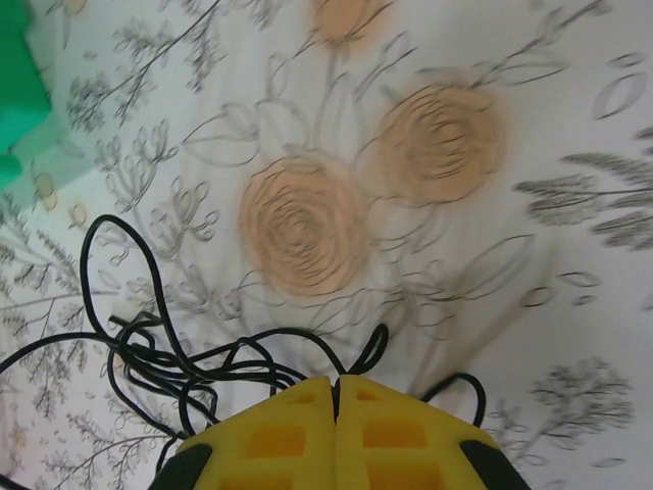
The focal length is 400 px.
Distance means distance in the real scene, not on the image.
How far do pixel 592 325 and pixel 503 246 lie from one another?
0.02m

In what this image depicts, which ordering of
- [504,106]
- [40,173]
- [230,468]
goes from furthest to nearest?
[40,173] → [504,106] → [230,468]

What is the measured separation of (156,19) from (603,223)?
0.410ft

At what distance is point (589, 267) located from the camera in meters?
0.08

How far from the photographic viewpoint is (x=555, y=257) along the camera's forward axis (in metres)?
0.08

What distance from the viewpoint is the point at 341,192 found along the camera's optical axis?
0.330 ft

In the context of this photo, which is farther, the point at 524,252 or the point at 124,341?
the point at 124,341

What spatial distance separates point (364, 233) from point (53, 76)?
0.12 m

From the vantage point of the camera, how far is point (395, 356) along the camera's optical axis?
10.3cm

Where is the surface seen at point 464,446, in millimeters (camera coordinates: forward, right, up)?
(61, 21, -31)

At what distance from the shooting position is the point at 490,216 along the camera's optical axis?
0.09 m

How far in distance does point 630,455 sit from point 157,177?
142 millimetres

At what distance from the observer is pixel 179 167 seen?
120 mm

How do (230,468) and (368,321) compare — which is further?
(368,321)

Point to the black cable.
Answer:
[153,352]

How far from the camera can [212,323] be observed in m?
0.13

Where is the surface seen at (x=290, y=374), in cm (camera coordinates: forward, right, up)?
(11.7, -1.2, -3.8)

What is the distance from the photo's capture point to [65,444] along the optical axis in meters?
0.18
